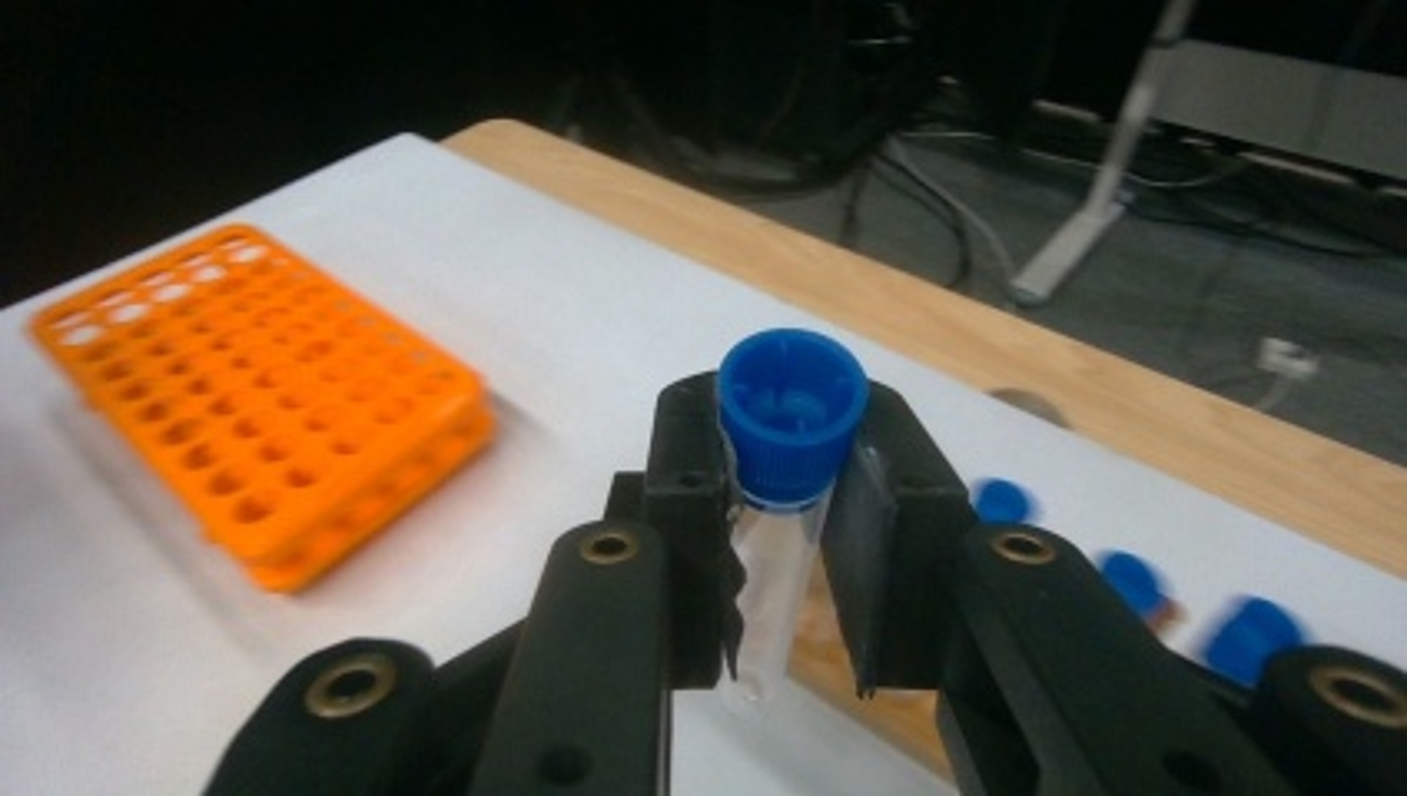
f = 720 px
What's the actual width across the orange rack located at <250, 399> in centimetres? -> 12.5 cm.
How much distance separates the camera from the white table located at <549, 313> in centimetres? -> 44.9 cm.
